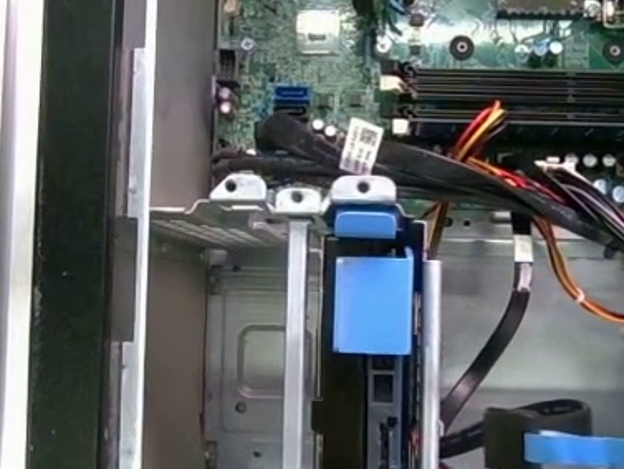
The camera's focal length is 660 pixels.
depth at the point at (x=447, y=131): 30.0 cm
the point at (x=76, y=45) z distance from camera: 17.3 cm
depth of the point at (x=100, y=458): 16.4 cm
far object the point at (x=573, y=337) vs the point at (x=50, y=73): the point at (x=573, y=337)
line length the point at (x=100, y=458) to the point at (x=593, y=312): 23.3 cm
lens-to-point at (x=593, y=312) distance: 30.2 cm
